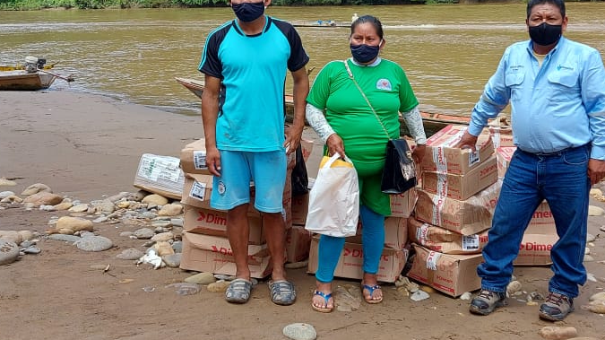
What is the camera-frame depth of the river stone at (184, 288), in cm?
366.6
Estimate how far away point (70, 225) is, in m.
4.656
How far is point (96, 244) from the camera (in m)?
4.289
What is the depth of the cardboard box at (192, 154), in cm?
382.4
